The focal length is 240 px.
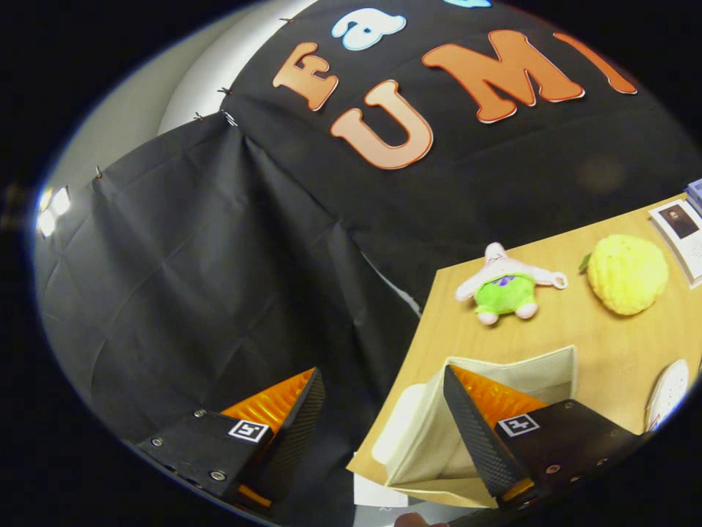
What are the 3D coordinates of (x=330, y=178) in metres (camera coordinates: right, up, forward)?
(-0.081, 0.356, 0.835)

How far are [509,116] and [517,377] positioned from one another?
659 millimetres

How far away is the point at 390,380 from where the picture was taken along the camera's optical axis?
0.952 metres

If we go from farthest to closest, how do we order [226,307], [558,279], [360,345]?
[360,345] → [226,307] → [558,279]

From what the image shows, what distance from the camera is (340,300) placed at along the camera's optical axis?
94.8cm

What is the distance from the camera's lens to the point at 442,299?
0.664 m

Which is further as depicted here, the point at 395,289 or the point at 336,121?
the point at 395,289

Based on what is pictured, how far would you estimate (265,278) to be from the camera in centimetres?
73.9

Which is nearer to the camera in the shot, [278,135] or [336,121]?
[336,121]

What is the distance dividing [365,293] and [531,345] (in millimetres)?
700

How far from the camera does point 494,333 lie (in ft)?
1.424

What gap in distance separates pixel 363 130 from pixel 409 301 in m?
0.873

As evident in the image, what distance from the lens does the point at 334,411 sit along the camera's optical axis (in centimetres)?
75.5

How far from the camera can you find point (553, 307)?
0.354m

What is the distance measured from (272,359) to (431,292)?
0.570 metres

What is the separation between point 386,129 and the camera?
1.985ft

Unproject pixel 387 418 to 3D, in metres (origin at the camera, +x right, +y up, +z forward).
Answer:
(0.074, -0.415, 0.447)

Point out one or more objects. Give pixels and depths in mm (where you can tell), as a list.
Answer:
- white shoe (668, 391)
- beige fabric storage box (543, 375): 205 mm
